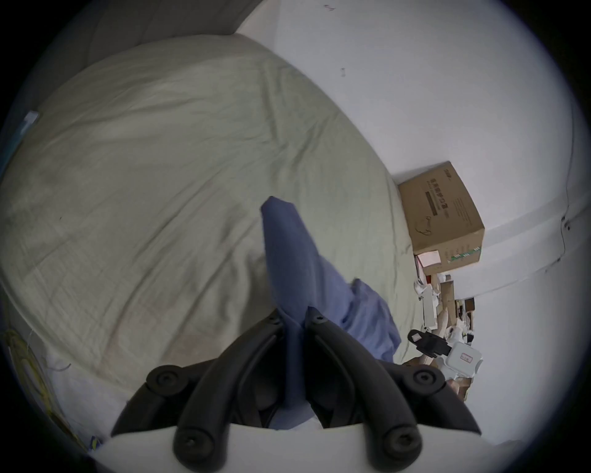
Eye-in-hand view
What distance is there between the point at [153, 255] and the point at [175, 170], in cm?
about 9.9 cm

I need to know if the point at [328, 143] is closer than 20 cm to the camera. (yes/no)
no

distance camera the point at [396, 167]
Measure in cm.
about 108.3 cm

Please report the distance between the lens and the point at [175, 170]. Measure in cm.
about 16.0 cm

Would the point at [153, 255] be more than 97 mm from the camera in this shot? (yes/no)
yes

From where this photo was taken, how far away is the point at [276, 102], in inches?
about 13.7 in

